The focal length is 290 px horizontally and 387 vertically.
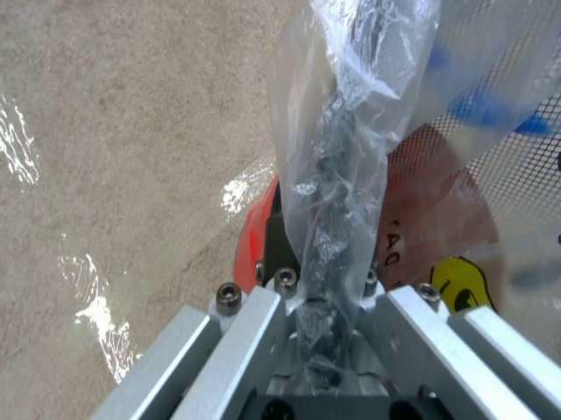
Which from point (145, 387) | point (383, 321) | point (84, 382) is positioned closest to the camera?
point (145, 387)

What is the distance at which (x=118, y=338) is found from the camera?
39.8 cm

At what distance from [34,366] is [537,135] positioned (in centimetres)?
54.6

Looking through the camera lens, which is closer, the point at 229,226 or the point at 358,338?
the point at 358,338

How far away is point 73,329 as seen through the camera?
1.270 ft

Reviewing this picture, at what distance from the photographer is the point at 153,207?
1.457 feet

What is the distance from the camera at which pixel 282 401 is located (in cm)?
6.4

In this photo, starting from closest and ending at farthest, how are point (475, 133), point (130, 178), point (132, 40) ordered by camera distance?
point (475, 133), point (130, 178), point (132, 40)

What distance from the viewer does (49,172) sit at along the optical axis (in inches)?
16.43

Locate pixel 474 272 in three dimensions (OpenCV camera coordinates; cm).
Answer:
(13.9, 3.3, 20.3)

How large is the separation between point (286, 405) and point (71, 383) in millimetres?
440

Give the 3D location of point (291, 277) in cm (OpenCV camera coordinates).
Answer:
(0.4, 1.8, 10.1)

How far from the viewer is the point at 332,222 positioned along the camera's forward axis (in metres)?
0.095

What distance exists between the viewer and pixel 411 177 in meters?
0.210

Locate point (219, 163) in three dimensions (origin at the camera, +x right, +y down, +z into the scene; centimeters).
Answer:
(-10.3, -5.9, 48.4)

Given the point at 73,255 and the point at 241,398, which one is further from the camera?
the point at 73,255

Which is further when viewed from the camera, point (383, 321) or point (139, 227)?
point (139, 227)

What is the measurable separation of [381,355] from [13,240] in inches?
19.65

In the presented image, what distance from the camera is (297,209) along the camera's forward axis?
0.316 ft

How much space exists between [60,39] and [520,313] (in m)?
0.639

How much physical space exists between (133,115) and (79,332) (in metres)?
0.256

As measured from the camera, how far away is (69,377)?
14.78 inches

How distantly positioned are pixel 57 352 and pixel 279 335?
0.429 meters
